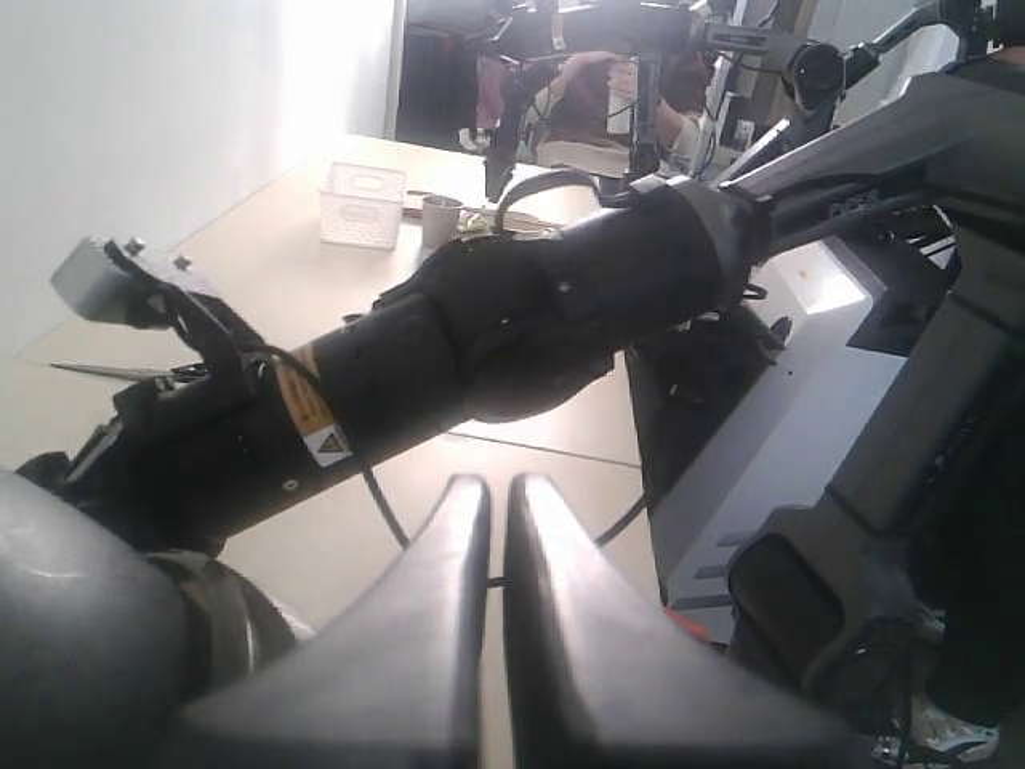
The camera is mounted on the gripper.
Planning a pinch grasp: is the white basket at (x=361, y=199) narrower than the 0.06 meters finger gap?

no

